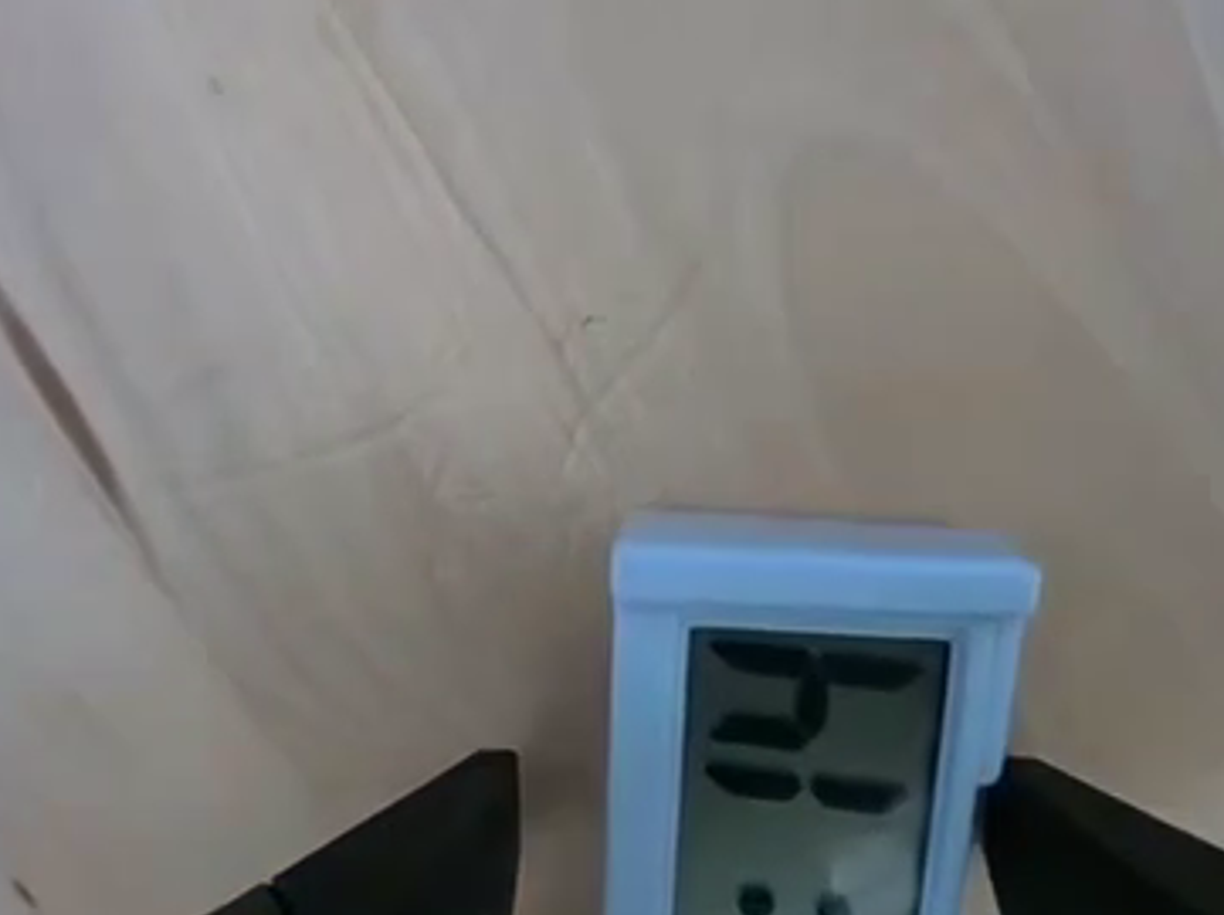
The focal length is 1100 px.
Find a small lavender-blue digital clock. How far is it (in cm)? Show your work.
Pixel: (812, 848)
Endpoints: (607, 845), (969, 864)
Span in the image = √((969 - 607)² + (864 - 845)²) = 362 px
Real span ≈ 3.4 cm
Depth = focal length · real span / span in the image = 1100 · 3.4 / 362 = 10.3 cm
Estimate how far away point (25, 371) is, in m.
0.11
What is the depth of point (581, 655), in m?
0.12
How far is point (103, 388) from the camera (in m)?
0.11
